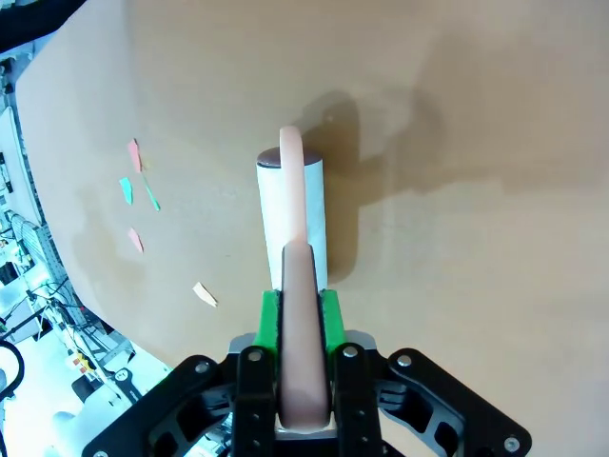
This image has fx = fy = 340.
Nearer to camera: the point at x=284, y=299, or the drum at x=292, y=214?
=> the point at x=284, y=299
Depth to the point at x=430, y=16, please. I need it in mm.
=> ~148 millimeters
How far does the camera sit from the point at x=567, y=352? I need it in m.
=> ~0.176 meters
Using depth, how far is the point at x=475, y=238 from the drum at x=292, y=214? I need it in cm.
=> ~10.9 centimeters
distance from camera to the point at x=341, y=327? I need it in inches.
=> ~5.0 inches
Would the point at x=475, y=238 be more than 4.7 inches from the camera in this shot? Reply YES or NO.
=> YES
